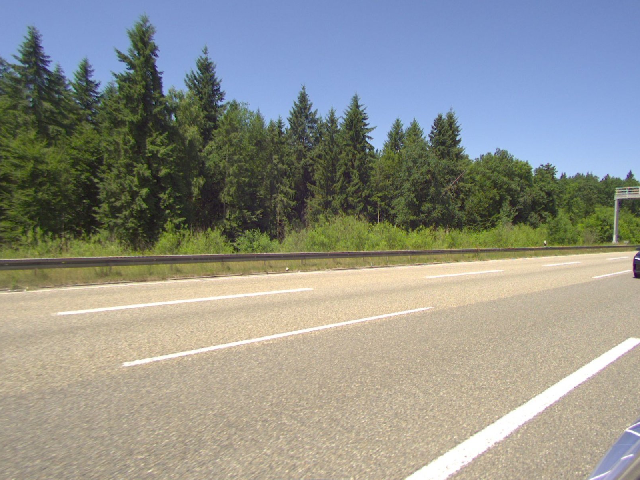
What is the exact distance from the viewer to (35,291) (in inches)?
416

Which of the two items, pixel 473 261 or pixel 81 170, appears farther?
pixel 81 170

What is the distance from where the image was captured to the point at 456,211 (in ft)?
237

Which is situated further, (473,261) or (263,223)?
(263,223)

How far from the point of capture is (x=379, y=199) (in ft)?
260

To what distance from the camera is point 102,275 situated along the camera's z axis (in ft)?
41.3

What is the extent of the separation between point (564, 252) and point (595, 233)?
1360 inches

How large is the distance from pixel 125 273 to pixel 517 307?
11494 millimetres

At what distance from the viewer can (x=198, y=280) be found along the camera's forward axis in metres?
13.8

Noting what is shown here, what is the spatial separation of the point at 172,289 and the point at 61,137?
50243 mm

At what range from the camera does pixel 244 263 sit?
16.4m

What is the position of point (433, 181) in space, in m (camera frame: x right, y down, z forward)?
(19.34, -9.72, 67.72)

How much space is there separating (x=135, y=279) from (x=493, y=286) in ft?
37.4

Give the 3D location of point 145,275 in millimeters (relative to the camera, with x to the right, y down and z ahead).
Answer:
(-5764, 1114, 13161)

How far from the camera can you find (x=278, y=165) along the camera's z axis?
2296 inches

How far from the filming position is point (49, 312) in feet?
24.9

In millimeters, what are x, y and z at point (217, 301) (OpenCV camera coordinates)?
(-2332, 1346, 9062)

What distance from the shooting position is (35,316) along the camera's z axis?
722 cm

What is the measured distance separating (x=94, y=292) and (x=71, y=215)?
4625 cm

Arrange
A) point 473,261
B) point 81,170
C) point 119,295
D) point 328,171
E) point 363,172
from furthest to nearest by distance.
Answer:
point 363,172, point 328,171, point 81,170, point 473,261, point 119,295

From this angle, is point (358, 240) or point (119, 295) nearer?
point (119, 295)

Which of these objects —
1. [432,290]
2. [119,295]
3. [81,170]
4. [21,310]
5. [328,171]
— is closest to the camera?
[21,310]

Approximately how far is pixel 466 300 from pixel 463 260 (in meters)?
17.3
